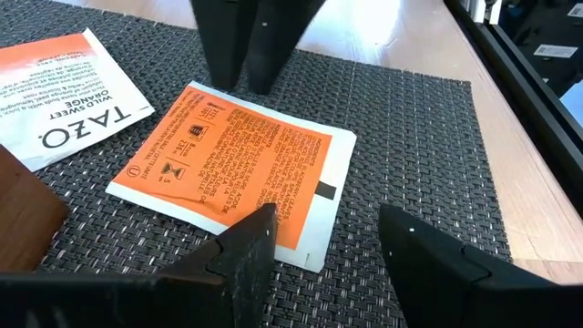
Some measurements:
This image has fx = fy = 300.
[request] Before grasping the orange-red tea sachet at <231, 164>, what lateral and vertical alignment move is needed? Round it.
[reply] Shift 4 centimetres to the left and 1 centimetre up.
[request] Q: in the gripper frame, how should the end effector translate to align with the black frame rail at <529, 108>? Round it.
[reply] Jog 13 centimetres to the right and 3 centimetres up.
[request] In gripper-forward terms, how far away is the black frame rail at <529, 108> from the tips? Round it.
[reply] About 7 centimetres.
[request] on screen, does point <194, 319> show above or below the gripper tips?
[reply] Point <194, 319> appears below the gripper tips in the frame.
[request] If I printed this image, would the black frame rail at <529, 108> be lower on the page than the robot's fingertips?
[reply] No.
